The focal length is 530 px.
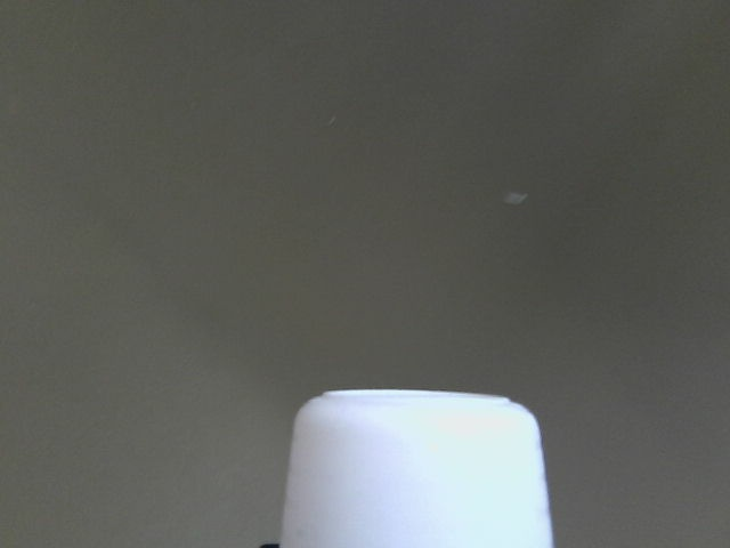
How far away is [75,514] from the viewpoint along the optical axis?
0.29 metres

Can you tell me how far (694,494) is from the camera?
1.019ft

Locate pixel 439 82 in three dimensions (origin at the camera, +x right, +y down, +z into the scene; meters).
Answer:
(0.031, -0.081, 0.222)

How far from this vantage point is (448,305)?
261 mm

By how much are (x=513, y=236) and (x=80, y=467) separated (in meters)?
0.26

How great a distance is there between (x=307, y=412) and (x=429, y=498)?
0.095ft

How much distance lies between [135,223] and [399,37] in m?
0.14

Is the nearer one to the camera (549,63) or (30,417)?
(549,63)

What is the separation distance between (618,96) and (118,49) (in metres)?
0.21

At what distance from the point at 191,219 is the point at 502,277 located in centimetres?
14.8

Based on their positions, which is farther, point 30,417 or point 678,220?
point 30,417

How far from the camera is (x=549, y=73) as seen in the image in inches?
8.76

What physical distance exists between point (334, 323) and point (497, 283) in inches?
3.22

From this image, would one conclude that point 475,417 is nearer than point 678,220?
Yes

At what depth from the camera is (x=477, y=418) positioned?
94mm

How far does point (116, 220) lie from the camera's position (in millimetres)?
236

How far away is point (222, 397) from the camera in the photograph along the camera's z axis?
0.27 metres

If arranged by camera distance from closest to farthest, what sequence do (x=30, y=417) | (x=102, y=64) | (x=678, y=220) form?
(x=102, y=64)
(x=678, y=220)
(x=30, y=417)

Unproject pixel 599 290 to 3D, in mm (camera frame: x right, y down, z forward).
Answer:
(115, 7, 262)

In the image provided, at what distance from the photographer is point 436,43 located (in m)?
0.22

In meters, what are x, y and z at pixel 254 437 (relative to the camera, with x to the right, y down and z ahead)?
(-0.059, 0.086, 0.283)

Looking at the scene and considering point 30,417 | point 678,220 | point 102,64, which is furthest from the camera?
point 30,417

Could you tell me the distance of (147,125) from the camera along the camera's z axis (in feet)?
0.73
